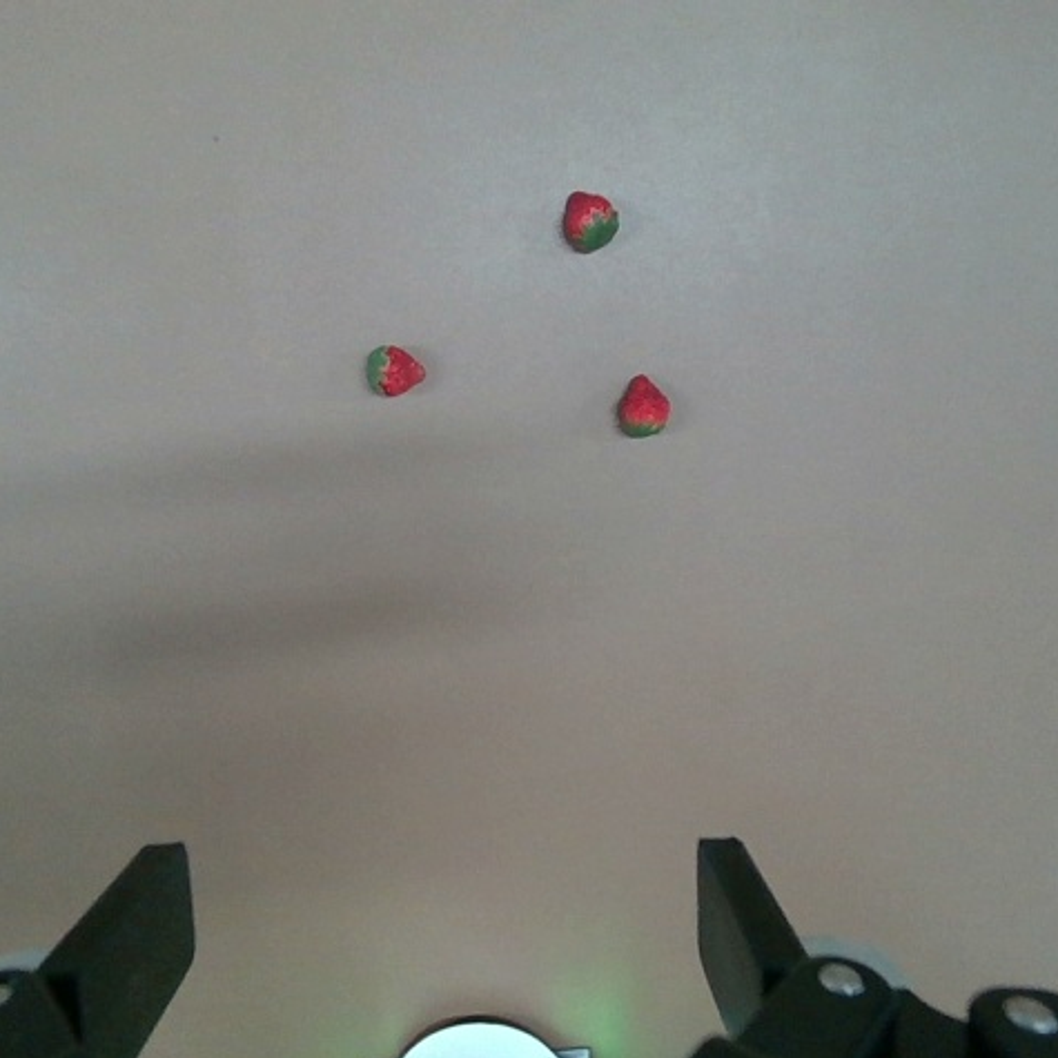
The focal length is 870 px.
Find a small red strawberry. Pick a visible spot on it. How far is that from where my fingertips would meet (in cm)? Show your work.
Where the fingertips would meet: pixel (445, 851), depth ≈ 16.4 cm
Small red strawberry: pixel (589, 223), depth ≈ 52.3 cm
Forward = object depth - fingertip depth = 52.3 - 16.4 = 35.9 cm
Right of the fingertips ≈ 6.4 cm
Down from the fingertips ≈ -25.1 cm
Straight-line distance = sqrt(forward^2 + right^2 + down^2) = sqrt(35.9^2 + 6.4^2 + (-25.1)^2) = 44.3 cm
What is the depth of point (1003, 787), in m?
0.66
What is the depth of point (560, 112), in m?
0.53
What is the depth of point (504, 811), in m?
0.65
